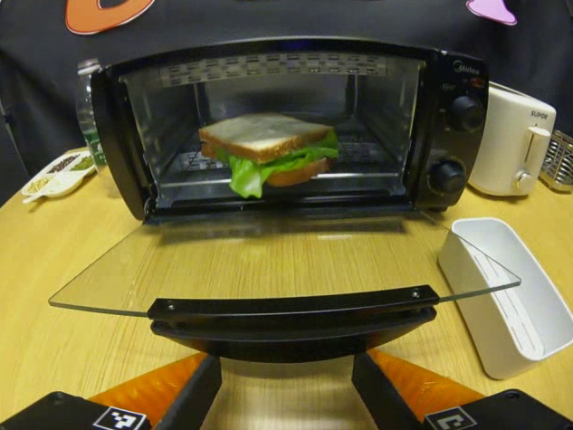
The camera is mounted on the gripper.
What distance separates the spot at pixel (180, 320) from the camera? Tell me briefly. It's roughly 107 mm from the lens.
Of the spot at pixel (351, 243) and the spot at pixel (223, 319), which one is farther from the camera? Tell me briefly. The more distant is the spot at pixel (351, 243).
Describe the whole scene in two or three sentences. A black toaster oven sits on a light wooden table with its glass door folded down and a sandwich with green lettuce inside. A white toaster and an empty white container are on the right, while a divided white dish and a clear bottle are on the left. Two gripper fingers with orange parts reach in from the bottom, and a dark backdrop hangs behind.
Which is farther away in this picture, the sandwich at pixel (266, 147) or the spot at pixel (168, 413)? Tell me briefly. The sandwich at pixel (266, 147) is the more distant one.
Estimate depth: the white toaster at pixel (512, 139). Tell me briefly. About 255 mm.
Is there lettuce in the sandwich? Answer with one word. Yes
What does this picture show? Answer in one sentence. A gripper is in front of an open black toaster oven that holds a sandwich, on a wooden table with a few other kitchen items.
